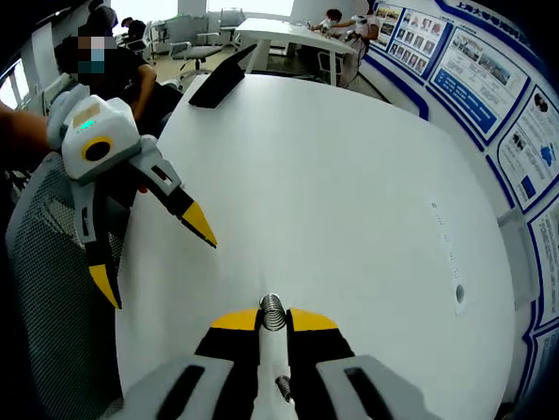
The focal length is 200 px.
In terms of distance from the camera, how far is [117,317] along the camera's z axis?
160 mm

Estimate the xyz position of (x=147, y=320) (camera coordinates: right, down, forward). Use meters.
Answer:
(-0.156, 0.131, 0.171)

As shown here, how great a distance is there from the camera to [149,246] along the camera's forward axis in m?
0.22

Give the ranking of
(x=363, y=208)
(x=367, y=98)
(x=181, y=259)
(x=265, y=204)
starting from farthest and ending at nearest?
(x=367, y=98) → (x=363, y=208) → (x=265, y=204) → (x=181, y=259)

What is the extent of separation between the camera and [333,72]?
5.025 ft

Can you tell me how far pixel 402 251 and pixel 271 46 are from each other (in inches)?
168.35

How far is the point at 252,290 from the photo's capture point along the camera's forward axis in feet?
0.71

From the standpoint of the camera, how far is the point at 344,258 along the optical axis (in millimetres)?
257

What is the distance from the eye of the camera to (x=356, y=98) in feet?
1.81

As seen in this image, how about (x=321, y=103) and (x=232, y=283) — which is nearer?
(x=232, y=283)

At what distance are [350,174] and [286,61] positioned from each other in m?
3.09

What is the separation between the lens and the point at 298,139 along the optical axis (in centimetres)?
36.8

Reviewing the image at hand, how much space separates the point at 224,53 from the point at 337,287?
3.65 metres

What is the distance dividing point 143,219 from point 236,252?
0.14 metres

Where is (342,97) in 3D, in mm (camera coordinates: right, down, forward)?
(198, -353, 528)

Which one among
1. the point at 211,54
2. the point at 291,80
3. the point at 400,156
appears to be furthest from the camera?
the point at 211,54

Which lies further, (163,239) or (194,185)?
(194,185)

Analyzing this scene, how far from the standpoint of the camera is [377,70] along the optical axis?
2363 mm

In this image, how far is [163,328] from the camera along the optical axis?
0.563 feet

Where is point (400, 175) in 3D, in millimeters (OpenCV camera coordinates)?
(270, -79, 380)

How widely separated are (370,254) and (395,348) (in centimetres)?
15.3

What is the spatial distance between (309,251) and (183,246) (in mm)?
163

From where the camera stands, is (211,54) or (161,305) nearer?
(161,305)
